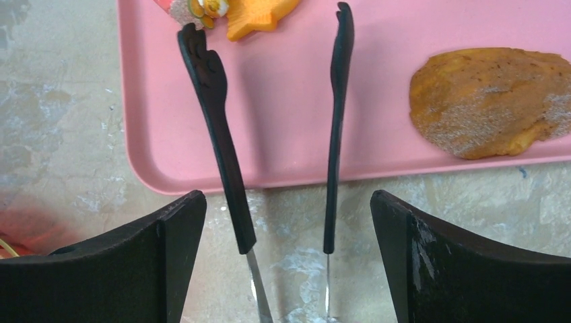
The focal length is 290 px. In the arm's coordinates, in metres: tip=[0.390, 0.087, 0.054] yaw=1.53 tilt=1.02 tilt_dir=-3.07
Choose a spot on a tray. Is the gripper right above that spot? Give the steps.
Tray: at (283, 162)
Spot straight below the gripper: (299, 196)
Error right in the image ≈ -0.010 m
Error up in the image ≈ 0.022 m
Image right, in the arm's axes = (cos(yaw), sin(yaw)) = (cos(1.53), sin(1.53)) = (0.041, 0.999)
Image up, in the arm's axes = (-sin(yaw), cos(yaw)) = (-0.999, 0.041)
Move = error right × image right + error up × image up = -0.010 × (0.041, 0.999) + 0.022 × (-0.999, 0.041) = (-0.022, -0.009) m
Target = tip + move = (0.390, 0.087) + (-0.022, -0.009) = (0.368, 0.078) m
Distance to move = √((-0.022)² + (-0.009)²) = 0.024 m
Lined up (within 0.02 m)? 0.024 ≥ 0.02, so no
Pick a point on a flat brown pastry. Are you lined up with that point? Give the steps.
Flat brown pastry: at (491, 101)
Spot straight below the gripper: (299, 196)
Error right in the image ≈ 0.104 m
Error up in the image ≈ 0.047 m
Image right, in the arm's axes = (cos(yaw), sin(yaw)) = (cos(1.53), sin(1.53)) = (0.041, 0.999)
Image up, in the arm's axes = (-sin(yaw), cos(yaw)) = (-0.999, 0.041)
Move = error right × image right + error up × image up = 0.104 × (0.041, 0.999) + 0.047 × (-0.999, 0.041) = (-0.043, 0.106) m
Target = tip + move = (0.390, 0.087) + (-0.043, 0.106) = (0.347, 0.193) m
Distance to move = √((-0.043)² + 0.106²) = 0.114 m
Lined up (within 0.02 m)? 0.114 ≥ 0.02, so no
